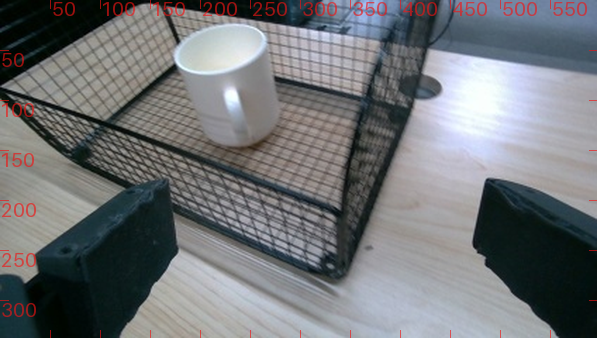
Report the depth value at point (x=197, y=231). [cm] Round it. About 27 cm.
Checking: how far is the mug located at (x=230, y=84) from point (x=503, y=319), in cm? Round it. Just about 26 cm.
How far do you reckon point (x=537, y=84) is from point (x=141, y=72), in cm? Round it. ~51 cm
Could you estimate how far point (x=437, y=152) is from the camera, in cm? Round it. It's about 30 cm away.
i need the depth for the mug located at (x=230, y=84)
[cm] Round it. Close to 25 cm.
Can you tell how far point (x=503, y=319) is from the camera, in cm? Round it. Maybe 20 cm.
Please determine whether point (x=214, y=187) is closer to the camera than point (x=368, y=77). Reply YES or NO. YES
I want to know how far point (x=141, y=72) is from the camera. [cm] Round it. That's 44 cm.
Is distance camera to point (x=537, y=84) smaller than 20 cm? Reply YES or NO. NO
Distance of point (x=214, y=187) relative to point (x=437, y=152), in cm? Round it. About 22 cm apart.
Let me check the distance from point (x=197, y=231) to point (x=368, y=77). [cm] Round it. Around 27 cm, point to point.
